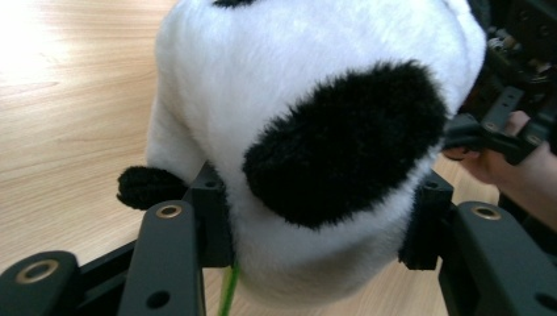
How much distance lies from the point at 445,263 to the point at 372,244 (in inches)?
0.73

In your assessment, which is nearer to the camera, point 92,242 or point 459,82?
point 459,82

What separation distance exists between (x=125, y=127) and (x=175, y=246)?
0.210m

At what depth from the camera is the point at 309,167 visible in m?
0.081

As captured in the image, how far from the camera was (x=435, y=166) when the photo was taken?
1.438ft

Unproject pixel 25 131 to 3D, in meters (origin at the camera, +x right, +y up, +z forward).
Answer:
(-0.176, 0.019, 0.197)

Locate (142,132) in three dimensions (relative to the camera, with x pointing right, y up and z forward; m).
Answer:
(-0.114, 0.022, 0.239)

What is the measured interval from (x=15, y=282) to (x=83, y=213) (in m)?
0.150

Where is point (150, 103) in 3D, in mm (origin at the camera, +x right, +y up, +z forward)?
(-119, 51, 263)

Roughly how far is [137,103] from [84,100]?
4.0 cm

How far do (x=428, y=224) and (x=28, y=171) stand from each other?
0.227 m

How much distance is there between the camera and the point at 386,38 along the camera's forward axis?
0.089 metres

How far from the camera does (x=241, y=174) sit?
0.077 metres

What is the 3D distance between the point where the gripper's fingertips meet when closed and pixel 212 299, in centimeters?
12.1

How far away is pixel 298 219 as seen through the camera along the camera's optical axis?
0.079 metres

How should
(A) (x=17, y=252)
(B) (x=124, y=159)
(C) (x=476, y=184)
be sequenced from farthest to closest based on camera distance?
1. (C) (x=476, y=184)
2. (B) (x=124, y=159)
3. (A) (x=17, y=252)

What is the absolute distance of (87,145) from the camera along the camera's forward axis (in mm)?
210

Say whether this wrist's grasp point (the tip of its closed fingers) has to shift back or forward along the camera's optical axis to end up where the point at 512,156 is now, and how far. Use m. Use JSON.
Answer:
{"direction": "forward", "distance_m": 0.061}

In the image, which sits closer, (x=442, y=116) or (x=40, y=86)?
(x=442, y=116)

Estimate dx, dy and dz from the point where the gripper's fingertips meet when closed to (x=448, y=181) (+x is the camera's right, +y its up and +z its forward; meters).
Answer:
(0.248, -0.027, 0.317)

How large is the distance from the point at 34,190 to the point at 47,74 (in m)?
0.112

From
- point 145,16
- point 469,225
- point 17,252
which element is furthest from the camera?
point 145,16

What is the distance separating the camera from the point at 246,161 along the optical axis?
0.081 metres

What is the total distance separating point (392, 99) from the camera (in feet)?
0.285

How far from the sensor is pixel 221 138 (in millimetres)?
80

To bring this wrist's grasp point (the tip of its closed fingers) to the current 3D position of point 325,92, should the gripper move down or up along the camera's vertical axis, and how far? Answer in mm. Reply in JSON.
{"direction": "up", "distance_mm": 28}
